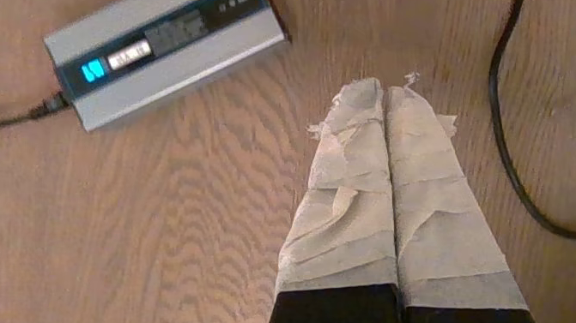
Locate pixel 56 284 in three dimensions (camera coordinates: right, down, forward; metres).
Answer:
(-0.245, 0.129, 0.615)

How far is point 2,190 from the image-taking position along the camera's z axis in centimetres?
61.0

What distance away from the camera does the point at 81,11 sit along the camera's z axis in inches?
22.83

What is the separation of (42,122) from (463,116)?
0.435 meters

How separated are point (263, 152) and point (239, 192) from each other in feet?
0.158

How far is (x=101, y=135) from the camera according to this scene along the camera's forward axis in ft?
1.936

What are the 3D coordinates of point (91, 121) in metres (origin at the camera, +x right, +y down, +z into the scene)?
(-0.185, -0.039, 0.539)

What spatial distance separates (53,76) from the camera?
1.933ft

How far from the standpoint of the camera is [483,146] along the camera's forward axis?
0.544 metres

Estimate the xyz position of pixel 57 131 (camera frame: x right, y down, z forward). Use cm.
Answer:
(-24.0, -3.2, 59.5)

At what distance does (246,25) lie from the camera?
0.512 meters

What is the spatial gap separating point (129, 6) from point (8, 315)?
1.186 feet

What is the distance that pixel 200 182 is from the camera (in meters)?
0.583

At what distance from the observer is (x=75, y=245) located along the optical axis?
60.6 cm

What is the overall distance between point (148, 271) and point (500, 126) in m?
0.391

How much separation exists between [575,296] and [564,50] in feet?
0.813

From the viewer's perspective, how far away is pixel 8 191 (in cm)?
60.9

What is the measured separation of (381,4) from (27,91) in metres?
0.379
